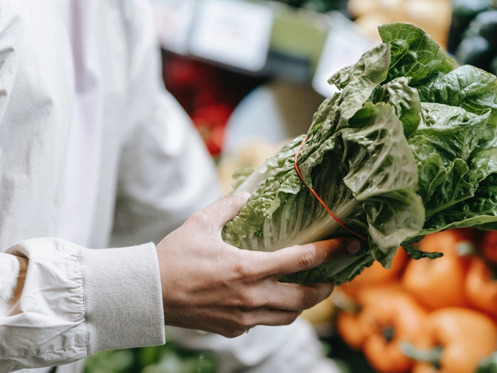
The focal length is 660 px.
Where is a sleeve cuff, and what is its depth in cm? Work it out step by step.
Location: (122, 298)
Endpoints: (117, 249), (127, 347)
Size in pixels = √((127 - 117)² + (347 - 249)²) = 99 px
Real size ≈ 8.5 cm
Depth = focal length · real size / size in pixels = 660 · 8.5 / 99 = 56.7 cm
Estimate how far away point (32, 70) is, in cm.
62.2
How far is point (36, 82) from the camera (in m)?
0.63
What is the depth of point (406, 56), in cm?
56.9
